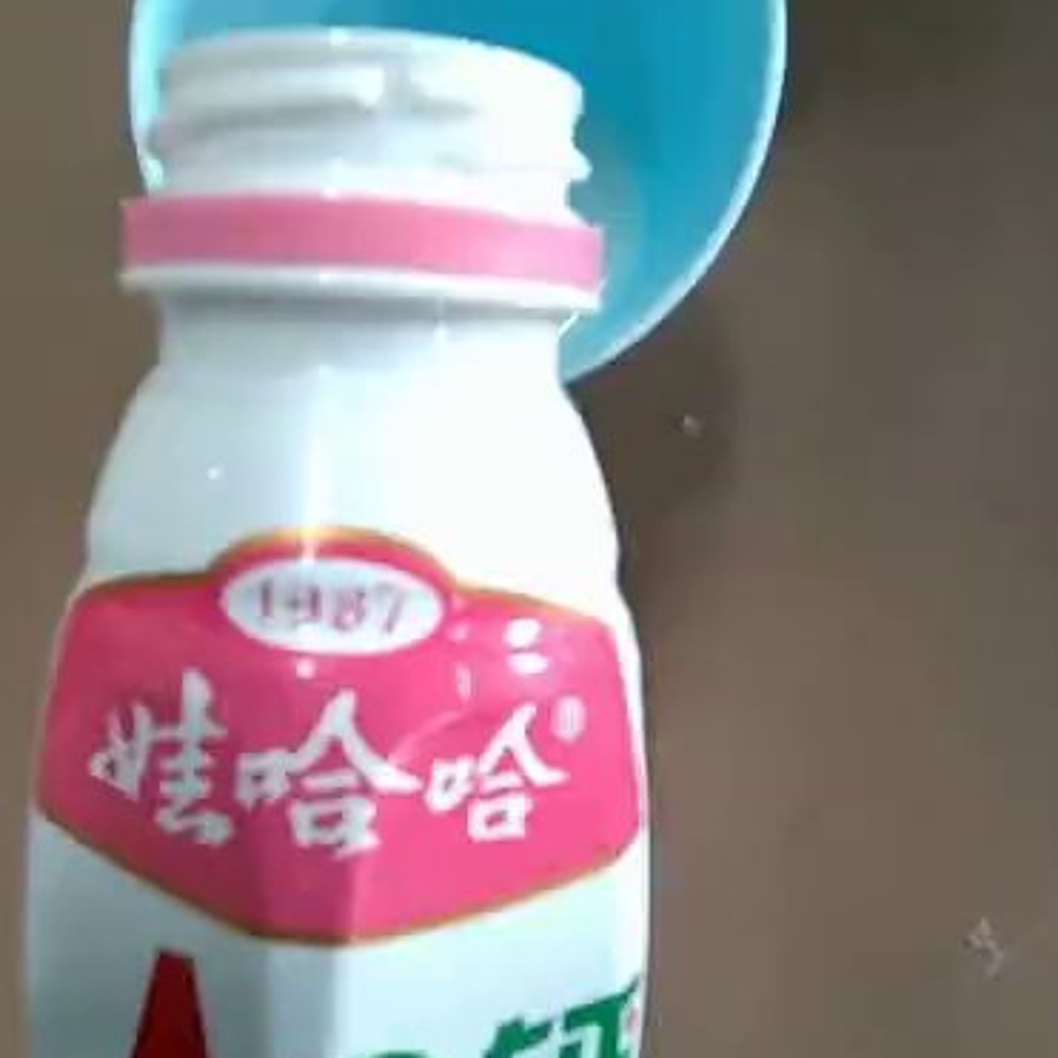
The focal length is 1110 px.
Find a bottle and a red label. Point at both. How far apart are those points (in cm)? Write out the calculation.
Bottle: pixel (337, 819), depth ≈ 7.5 cm
Red label: pixel (337, 745), depth ≈ 7.4 cm
Difference across the image ≈ 0.5 cm
Depth difference = 7.5 − 7.4 = 0.1 cm
Straight-line distance = √(difference across the image² + depth difference²) = √(0.5² + 0.1²) = 0.5 cm
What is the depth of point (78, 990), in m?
0.083
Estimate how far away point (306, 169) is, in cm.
7.8
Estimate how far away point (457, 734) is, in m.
0.078
